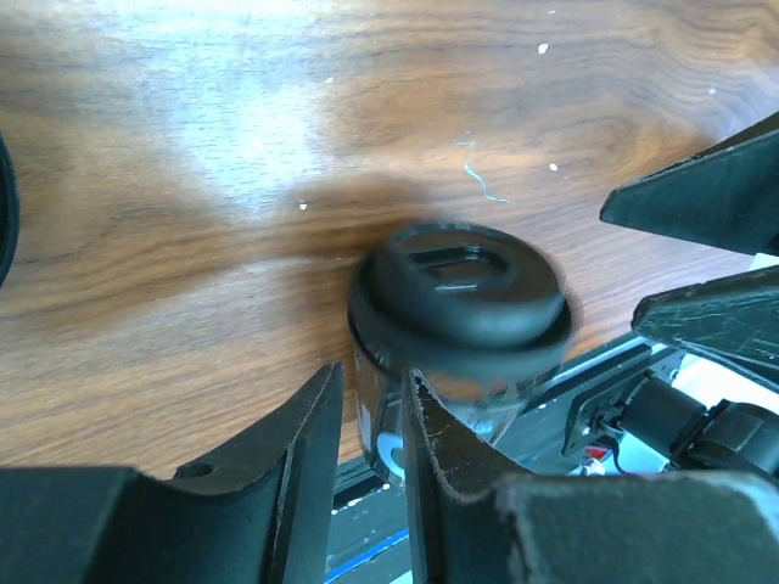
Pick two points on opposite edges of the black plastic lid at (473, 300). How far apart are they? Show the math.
Actual size: about 8.0 cm
Endpoints: (352, 288), (570, 311)
Apparent size = sqrt((570 - 352)^2 + (311 - 288)^2) = 219 px
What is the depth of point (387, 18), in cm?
17.1
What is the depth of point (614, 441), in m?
0.475
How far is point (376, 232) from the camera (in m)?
0.212
